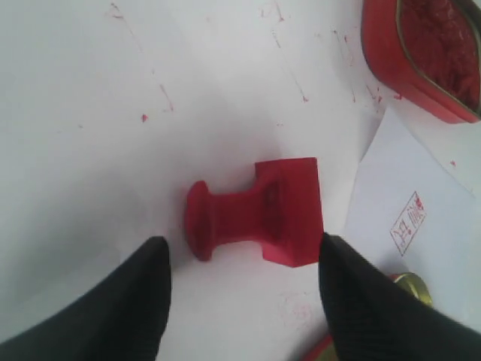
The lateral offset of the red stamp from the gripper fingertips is 7 mm right.
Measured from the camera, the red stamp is 153 mm away.
